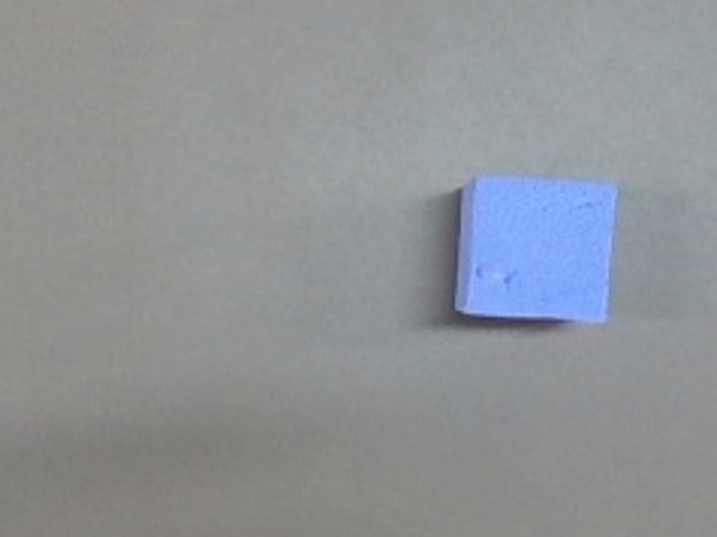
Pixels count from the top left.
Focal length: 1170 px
Q1. Should the small matte light blue cube at (534, 236) be slid right or left to be centred horizontally, assuming the camera doesn't move?
A1. Left.

Q2. Check this for me: is the small matte light blue cube at (534, 236) wider than 0.1 m?
A2. No.

